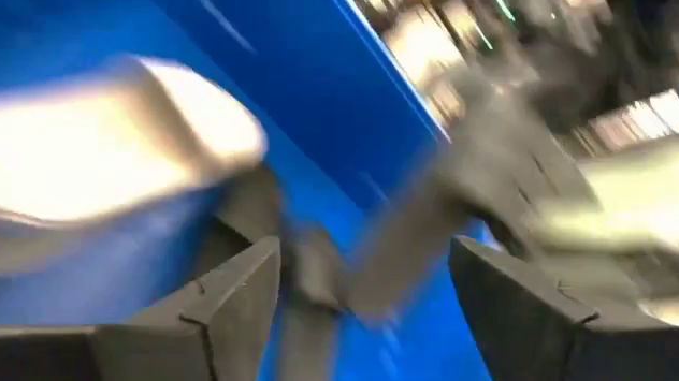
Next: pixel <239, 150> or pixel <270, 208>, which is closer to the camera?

pixel <239, 150>

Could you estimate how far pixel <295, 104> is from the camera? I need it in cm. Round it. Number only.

52

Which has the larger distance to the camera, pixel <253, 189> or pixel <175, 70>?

pixel <253, 189>

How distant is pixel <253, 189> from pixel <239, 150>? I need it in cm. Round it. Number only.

8

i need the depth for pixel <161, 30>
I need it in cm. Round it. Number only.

45

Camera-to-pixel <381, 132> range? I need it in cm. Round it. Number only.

52

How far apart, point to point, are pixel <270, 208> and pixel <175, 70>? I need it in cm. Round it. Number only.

18

